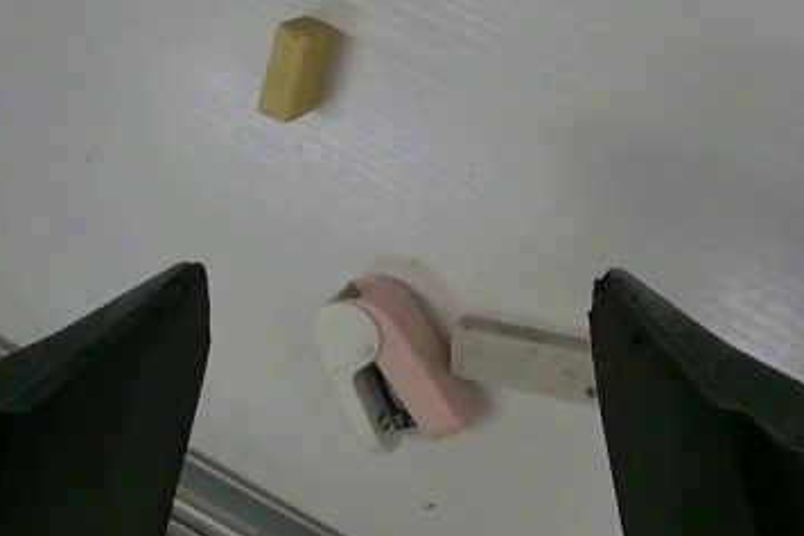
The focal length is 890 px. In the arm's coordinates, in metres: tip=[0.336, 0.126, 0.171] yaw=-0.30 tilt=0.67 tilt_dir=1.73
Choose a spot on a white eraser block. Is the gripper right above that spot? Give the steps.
White eraser block: pixel (493, 351)
Where the gripper would land: (574, 106)
Error right in the picture ≈ -0.023 m
Error up in the picture ≈ -0.089 m
Picture right, in the arm's axes = (cos(yaw), sin(yaw)) = (cos(-0.30), sin(-0.30)) = (0.955, -0.296)
Picture up, in the arm's axes = (-sin(yaw), cos(yaw)) = (0.296, 0.955)
Move = error right × picture right + error up × picture up = -0.023 × (0.955, -0.296) + (-0.089) × (0.296, 0.955) = (-0.048, -0.078) m
Goal = tip + move = (0.336, 0.126) + (-0.048, -0.078) = (0.288, 0.048) m
Length of the move = √((-0.048)² + (-0.078)²) = 0.092 m
Lined up (within 0.02 m)? 0.092 ≥ 0.02, so no
